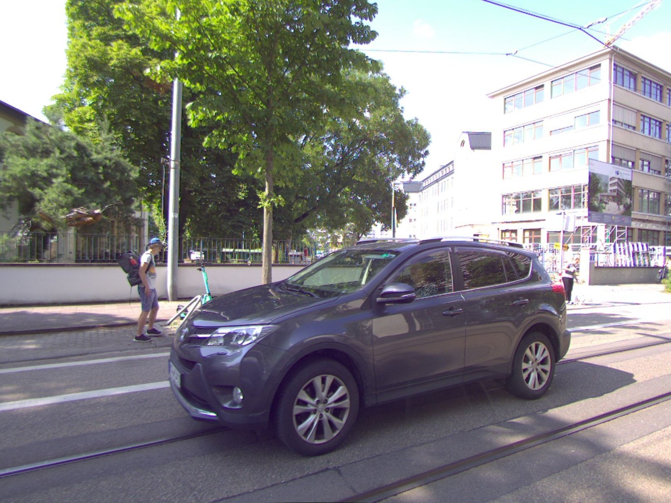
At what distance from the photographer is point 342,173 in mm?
24103

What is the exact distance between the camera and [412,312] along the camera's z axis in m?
3.62

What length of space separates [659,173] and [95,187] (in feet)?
185

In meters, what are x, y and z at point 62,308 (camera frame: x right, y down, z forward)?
(-6.23, 1.25, 9.18)

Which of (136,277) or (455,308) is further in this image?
(136,277)

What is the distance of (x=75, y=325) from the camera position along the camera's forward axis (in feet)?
25.8

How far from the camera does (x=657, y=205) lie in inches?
1881

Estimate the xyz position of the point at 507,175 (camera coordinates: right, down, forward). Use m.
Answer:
(20.60, -8.74, 50.30)

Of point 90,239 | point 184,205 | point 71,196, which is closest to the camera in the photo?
point 71,196

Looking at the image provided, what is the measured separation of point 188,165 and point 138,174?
228 centimetres

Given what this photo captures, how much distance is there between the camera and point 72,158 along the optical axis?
14.8 m

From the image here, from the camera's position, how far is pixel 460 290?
3982 millimetres

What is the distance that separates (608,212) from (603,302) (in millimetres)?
13633

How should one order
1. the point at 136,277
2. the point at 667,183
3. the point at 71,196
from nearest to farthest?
the point at 136,277
the point at 71,196
the point at 667,183

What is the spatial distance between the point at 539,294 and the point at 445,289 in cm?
113

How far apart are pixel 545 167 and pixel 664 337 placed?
43423mm

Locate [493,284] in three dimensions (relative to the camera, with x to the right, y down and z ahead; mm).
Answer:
(1594, 323, 4233)

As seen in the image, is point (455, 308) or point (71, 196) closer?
point (455, 308)

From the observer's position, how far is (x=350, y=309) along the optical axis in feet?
10.9

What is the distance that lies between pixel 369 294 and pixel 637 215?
53.1 m

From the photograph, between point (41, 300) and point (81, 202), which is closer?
point (41, 300)

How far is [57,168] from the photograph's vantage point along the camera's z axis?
1354cm

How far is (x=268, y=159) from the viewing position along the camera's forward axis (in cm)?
883
